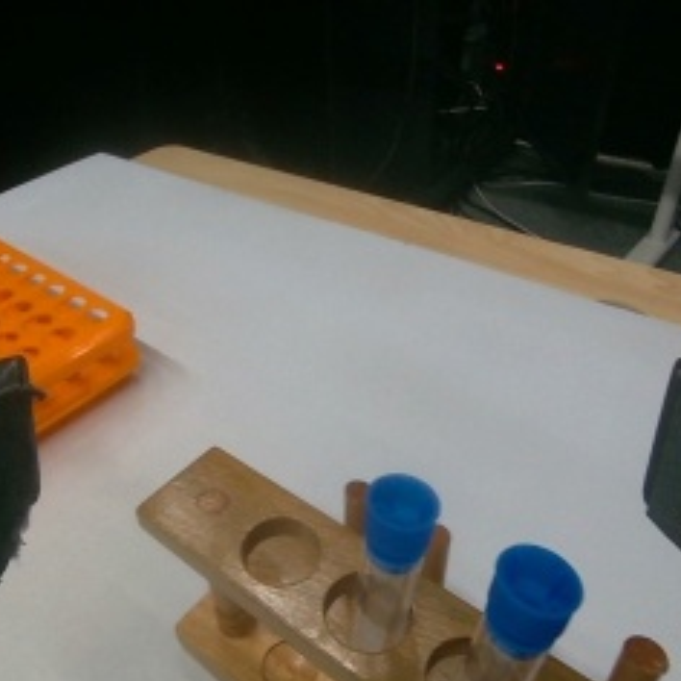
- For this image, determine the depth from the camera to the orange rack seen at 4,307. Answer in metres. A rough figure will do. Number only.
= 0.37
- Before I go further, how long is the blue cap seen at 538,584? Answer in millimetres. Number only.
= 21
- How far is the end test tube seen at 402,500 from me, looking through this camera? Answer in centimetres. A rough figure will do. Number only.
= 14
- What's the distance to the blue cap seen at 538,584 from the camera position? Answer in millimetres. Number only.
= 123
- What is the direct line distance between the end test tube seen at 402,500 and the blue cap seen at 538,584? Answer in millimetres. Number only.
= 32
